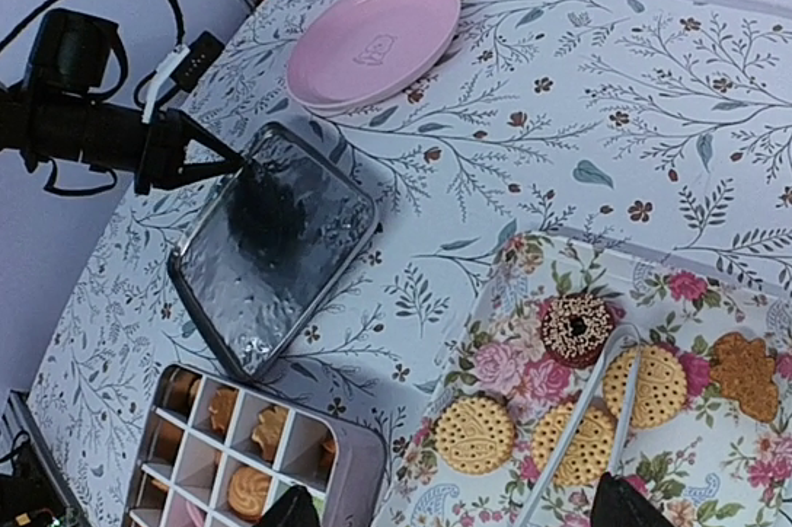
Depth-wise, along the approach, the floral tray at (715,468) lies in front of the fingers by 10 cm.
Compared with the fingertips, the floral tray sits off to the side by 15 cm to the right.
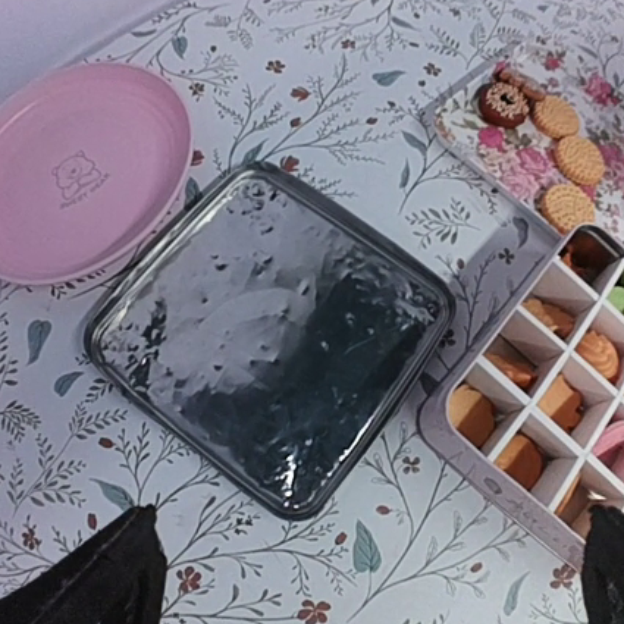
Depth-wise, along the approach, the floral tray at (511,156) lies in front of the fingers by 35 cm.
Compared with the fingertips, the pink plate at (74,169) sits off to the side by 23 cm to the left.
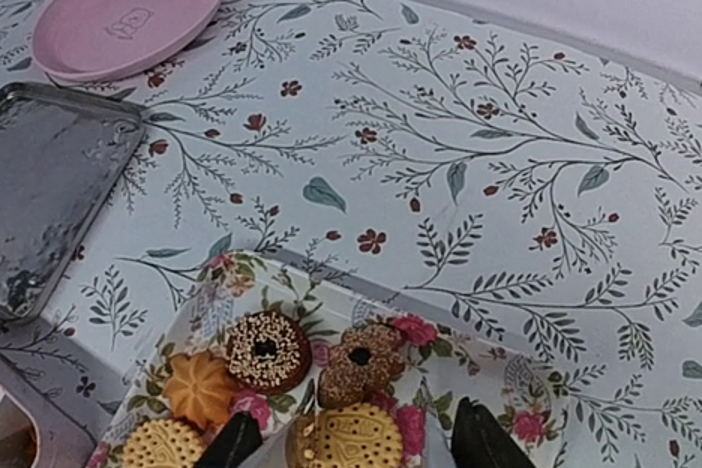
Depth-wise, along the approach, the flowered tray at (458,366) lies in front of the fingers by 12 cm.
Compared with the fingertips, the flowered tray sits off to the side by 6 cm to the right.
